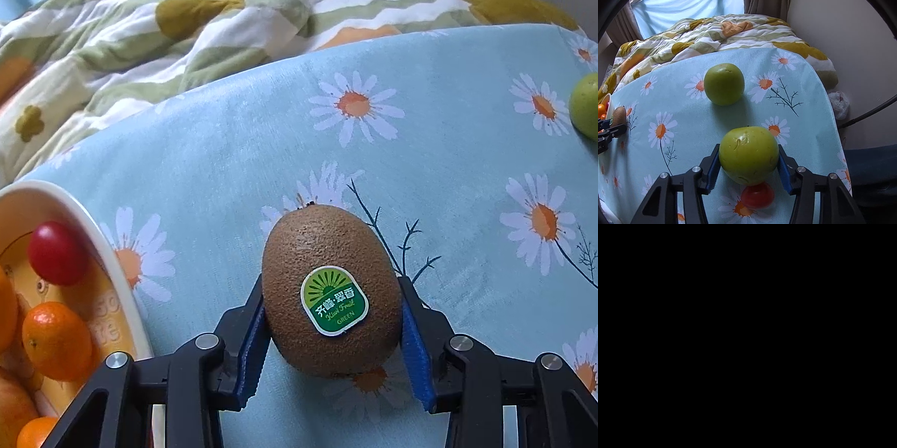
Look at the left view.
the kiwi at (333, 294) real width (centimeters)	4.4
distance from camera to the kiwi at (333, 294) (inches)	3.6
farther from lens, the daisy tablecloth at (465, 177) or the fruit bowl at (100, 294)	daisy tablecloth
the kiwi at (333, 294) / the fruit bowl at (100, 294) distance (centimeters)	11.6
